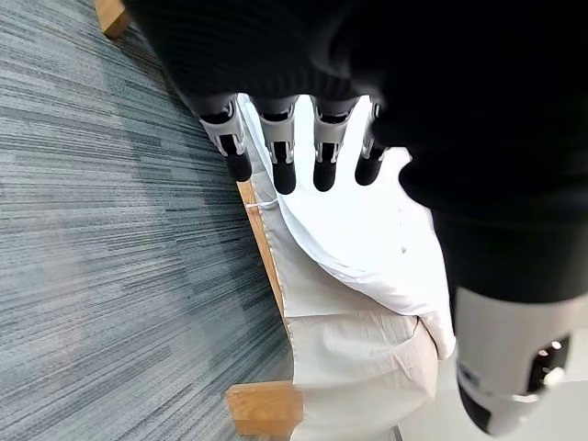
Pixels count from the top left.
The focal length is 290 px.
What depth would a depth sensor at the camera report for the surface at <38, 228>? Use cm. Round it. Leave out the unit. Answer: 55
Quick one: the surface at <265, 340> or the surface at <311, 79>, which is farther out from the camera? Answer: surface at <265, 340>
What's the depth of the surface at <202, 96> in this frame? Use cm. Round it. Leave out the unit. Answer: 8
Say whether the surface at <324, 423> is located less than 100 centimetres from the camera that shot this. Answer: yes
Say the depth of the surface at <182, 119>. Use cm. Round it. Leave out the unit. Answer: 93
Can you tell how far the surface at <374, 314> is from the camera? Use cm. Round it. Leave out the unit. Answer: 63
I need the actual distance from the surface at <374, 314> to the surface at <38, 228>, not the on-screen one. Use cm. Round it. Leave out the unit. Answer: 70
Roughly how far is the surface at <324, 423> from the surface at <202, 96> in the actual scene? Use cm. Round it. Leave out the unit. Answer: 77
